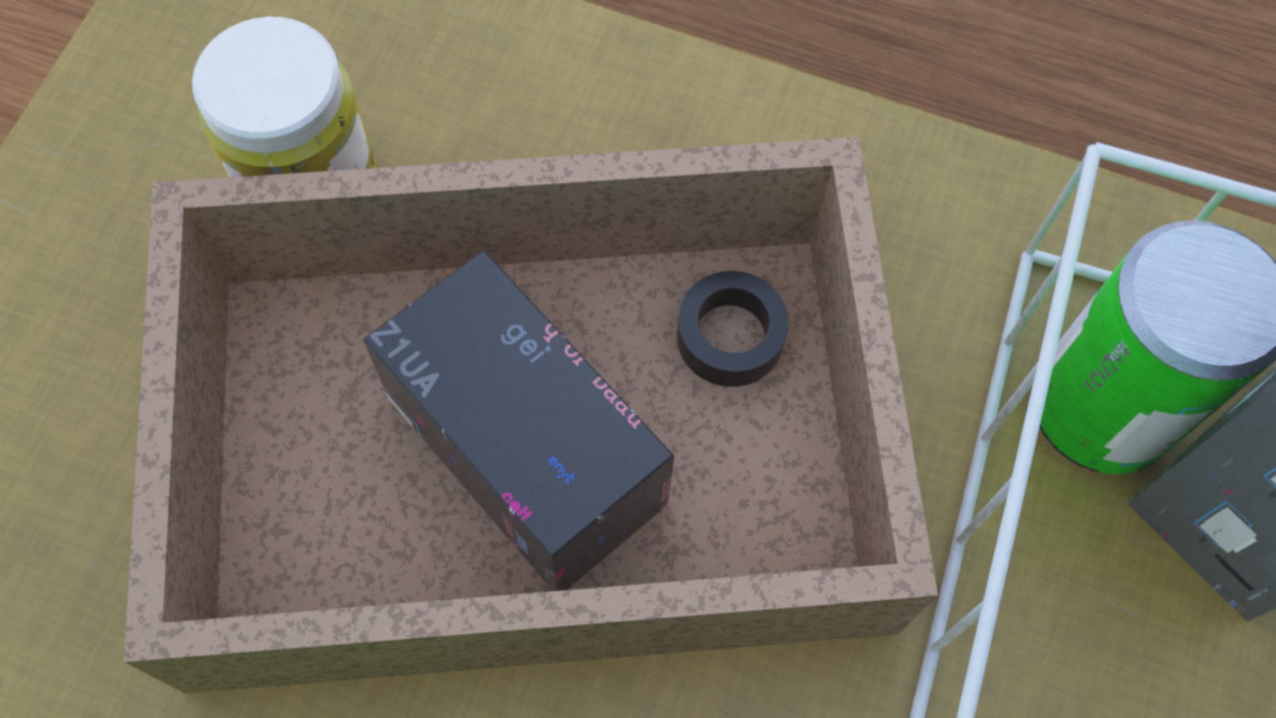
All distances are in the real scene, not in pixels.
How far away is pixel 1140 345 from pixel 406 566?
0.310m

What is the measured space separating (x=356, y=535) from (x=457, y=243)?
138mm

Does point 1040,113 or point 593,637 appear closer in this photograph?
point 593,637

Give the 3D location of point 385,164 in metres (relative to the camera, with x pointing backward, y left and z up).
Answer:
(-0.655, 0.123, 0.095)

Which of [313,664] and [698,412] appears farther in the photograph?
[698,412]

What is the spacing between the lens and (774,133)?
2.184 ft

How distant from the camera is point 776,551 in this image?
22.88 inches

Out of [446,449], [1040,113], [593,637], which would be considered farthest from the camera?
[1040,113]

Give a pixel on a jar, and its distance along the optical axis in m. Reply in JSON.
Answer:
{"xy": [278, 102], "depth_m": 0.556}

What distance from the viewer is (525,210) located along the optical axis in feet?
1.923

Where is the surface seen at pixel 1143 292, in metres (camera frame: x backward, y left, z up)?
(-0.499, -0.188, 0.025)

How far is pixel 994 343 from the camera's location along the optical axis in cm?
62.4

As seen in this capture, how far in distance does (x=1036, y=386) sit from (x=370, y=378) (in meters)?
0.290

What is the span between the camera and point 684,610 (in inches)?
19.62

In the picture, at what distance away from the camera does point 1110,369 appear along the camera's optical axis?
0.524 meters

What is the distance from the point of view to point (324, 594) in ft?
1.872

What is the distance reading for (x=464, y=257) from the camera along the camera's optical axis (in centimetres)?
62.2

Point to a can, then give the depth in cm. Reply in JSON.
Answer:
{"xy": [1161, 346], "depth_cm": 49.2}

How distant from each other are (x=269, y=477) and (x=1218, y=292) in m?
0.396
